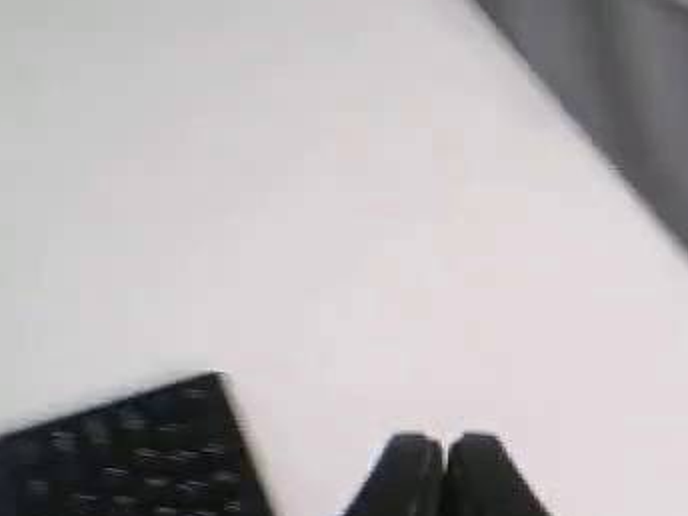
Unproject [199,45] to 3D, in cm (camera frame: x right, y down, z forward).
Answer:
(-11.7, -17.4, 82.5)

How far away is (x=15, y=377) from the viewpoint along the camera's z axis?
621 mm

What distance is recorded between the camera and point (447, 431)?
590 millimetres

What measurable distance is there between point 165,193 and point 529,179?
266 millimetres

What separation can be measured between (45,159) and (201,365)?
217 mm

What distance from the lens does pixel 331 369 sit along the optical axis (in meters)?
0.624

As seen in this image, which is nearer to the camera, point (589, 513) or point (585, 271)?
point (589, 513)

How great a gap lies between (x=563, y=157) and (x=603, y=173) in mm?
33

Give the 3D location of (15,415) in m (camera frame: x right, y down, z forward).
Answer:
(-0.193, 0.093, 0.604)

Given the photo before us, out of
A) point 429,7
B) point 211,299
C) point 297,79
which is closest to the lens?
point 211,299

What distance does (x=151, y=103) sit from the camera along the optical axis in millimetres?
777

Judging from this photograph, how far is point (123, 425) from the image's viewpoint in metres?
0.581

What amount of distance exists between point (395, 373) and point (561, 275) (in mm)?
143

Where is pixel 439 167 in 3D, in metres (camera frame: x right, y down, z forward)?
(0.071, -0.068, 0.738)

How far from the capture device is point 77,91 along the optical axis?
78.4cm

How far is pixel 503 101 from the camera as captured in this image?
2.585ft

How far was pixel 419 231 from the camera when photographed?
69.7 centimetres

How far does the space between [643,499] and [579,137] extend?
0.312 metres

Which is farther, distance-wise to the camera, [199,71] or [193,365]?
[199,71]

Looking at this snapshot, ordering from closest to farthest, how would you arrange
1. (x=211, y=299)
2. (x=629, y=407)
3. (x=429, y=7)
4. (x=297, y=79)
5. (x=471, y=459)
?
(x=471, y=459)
(x=629, y=407)
(x=211, y=299)
(x=297, y=79)
(x=429, y=7)

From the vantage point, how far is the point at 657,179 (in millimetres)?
1156

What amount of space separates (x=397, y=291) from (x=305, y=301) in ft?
0.203

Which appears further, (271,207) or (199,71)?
(199,71)
